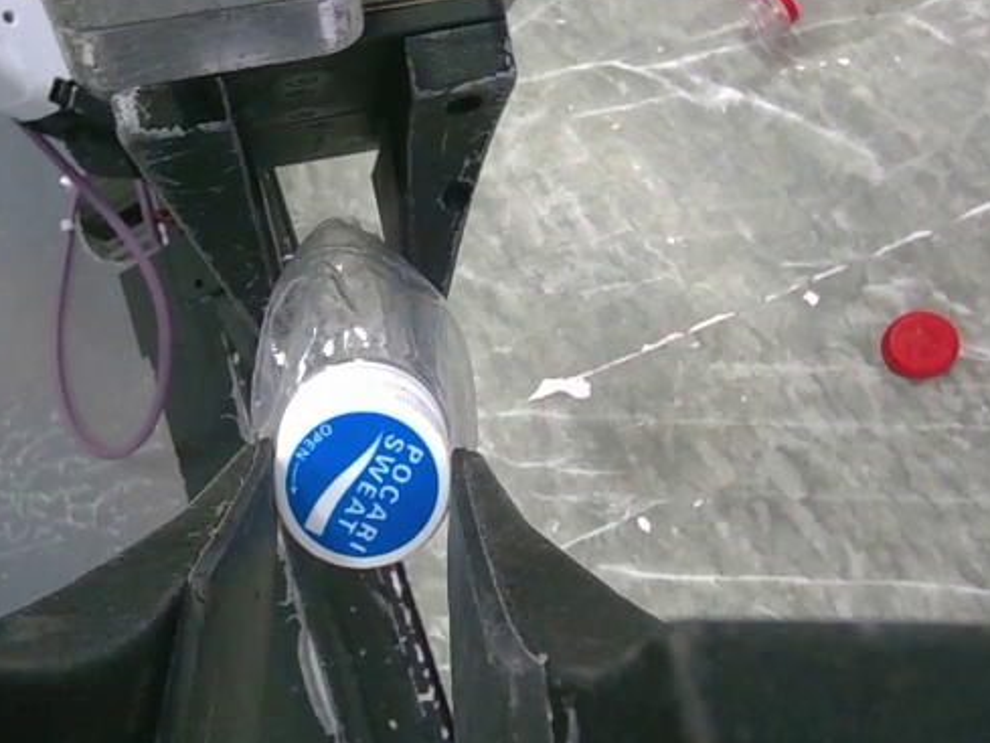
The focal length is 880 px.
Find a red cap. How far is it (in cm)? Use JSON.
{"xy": [922, 339], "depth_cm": 41.2}
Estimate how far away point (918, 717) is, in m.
0.031
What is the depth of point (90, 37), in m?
0.116
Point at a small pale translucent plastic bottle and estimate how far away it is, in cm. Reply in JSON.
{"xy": [361, 385], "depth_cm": 14.2}
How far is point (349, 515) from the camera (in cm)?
13.9
